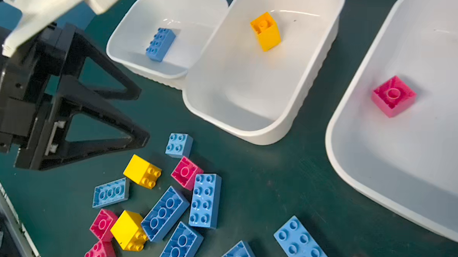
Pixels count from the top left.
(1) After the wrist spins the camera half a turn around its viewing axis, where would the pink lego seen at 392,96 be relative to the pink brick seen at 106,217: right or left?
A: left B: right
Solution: A
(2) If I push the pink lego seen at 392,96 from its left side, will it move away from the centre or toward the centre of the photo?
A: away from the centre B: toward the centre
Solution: A
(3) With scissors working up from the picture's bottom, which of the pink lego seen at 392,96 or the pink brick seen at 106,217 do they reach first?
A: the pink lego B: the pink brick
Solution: B
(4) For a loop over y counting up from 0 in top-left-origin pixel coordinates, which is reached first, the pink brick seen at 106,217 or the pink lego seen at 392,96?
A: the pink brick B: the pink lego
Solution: B
